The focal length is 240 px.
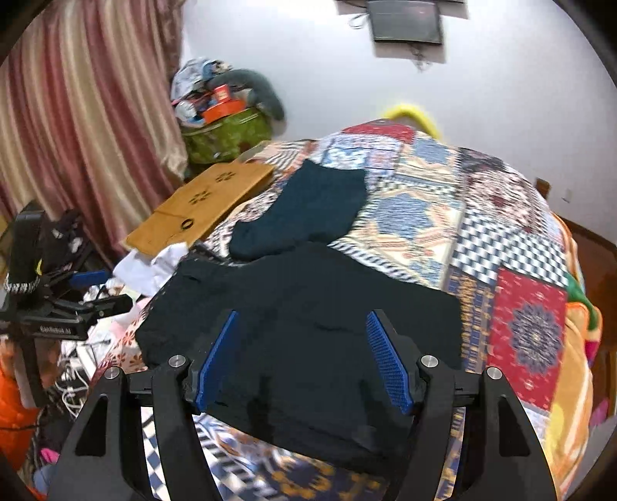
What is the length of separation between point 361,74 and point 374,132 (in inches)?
32.95

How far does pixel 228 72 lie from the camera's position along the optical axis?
121.6 centimetres

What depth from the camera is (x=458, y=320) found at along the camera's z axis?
0.207 m

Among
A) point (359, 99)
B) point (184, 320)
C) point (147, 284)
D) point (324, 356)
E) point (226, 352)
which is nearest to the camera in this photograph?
point (226, 352)

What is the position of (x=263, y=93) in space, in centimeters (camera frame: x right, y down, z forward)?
(-25.8, -109.2, 132.2)

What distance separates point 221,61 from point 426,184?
1.660 metres

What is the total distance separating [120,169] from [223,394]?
163.3 centimetres

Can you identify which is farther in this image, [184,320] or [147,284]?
[147,284]

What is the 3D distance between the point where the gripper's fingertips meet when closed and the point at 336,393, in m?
0.094

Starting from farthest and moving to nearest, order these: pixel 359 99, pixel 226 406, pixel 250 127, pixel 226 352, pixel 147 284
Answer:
1. pixel 250 127
2. pixel 359 99
3. pixel 147 284
4. pixel 226 406
5. pixel 226 352

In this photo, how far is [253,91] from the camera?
51.42 inches

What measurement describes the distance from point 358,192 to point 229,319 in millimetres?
465

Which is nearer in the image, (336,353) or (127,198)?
(336,353)

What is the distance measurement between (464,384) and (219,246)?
1.586 feet

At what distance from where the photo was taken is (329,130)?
146.7 centimetres

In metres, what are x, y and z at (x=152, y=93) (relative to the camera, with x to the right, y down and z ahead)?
(-1.084, -1.181, 1.175)

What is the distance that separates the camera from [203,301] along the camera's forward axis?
12.25 inches

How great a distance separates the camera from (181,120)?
1.387 meters

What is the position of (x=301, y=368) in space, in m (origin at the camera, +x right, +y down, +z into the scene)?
(0.000, 0.099, 0.194)

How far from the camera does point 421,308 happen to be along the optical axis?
8.84 inches

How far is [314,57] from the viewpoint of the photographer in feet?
3.659

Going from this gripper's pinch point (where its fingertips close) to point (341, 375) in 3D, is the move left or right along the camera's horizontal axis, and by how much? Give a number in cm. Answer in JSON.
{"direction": "right", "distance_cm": 3.4}

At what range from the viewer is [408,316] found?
0.222 metres

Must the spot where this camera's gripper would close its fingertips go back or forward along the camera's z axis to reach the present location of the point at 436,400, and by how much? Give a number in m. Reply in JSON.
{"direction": "back", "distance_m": 0.076}

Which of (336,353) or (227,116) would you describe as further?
(227,116)

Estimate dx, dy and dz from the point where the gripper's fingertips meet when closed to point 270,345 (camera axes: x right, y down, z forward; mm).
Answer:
(-30, 48, 84)

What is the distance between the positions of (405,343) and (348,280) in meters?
0.177
